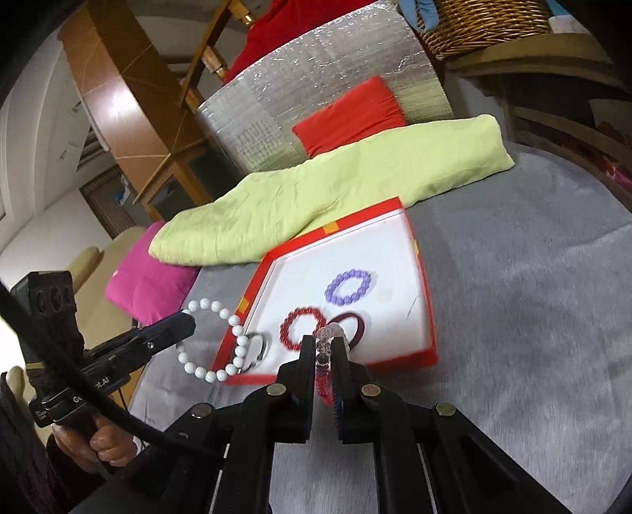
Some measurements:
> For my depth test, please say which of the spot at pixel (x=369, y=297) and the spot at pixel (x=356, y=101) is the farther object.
The spot at pixel (x=356, y=101).
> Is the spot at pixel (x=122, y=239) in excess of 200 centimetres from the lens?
No.
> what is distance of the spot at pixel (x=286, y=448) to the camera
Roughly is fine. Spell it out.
Eighteen centimetres.
